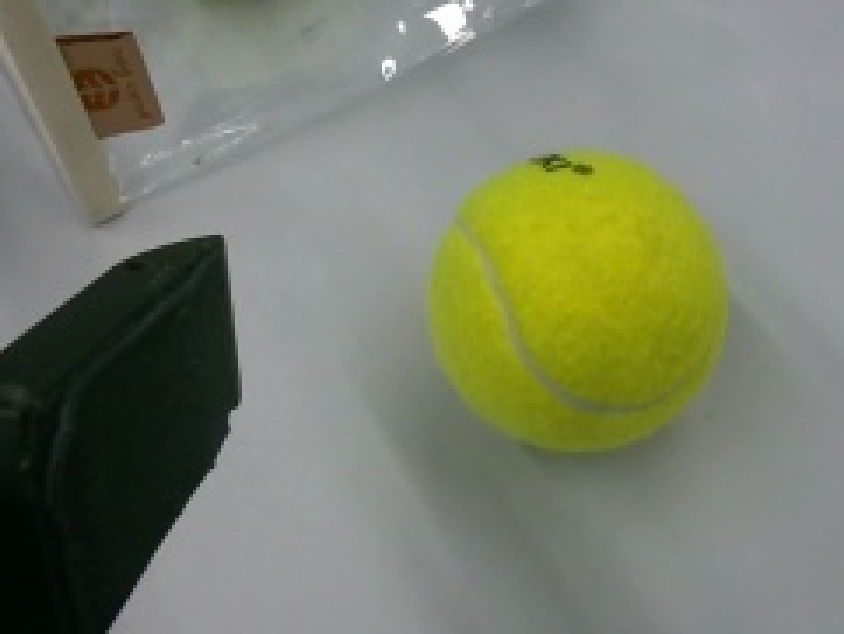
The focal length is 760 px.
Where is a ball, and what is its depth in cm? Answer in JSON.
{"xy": [576, 299], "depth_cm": 14.2}
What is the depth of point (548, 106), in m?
0.25
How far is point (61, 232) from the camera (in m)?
0.22
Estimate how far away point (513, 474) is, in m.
0.18
